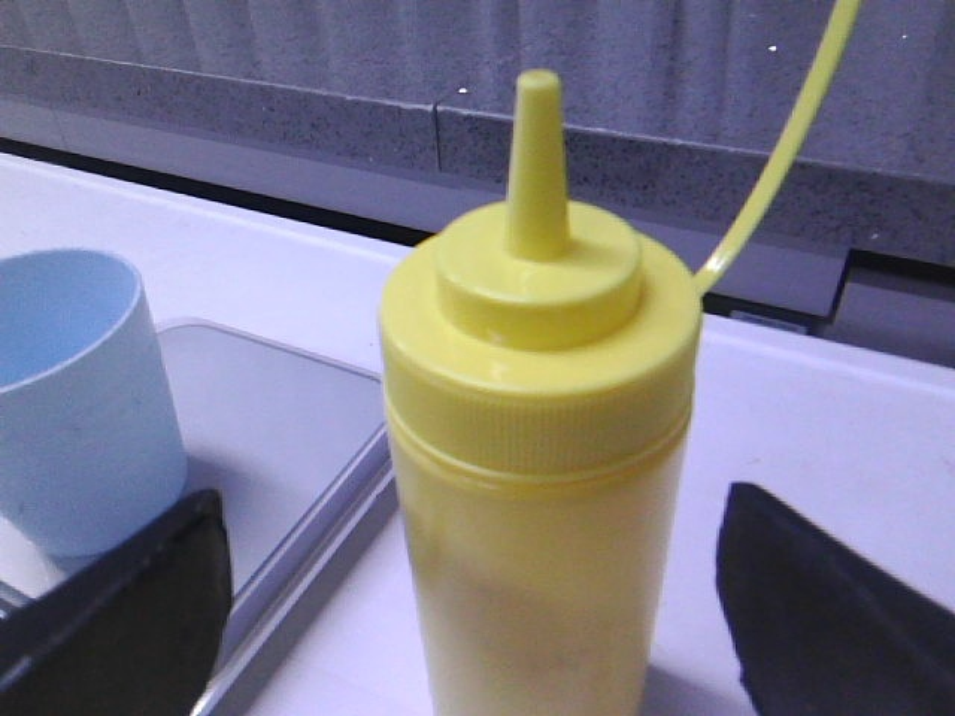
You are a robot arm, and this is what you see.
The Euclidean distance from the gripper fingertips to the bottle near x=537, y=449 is 0.8in.
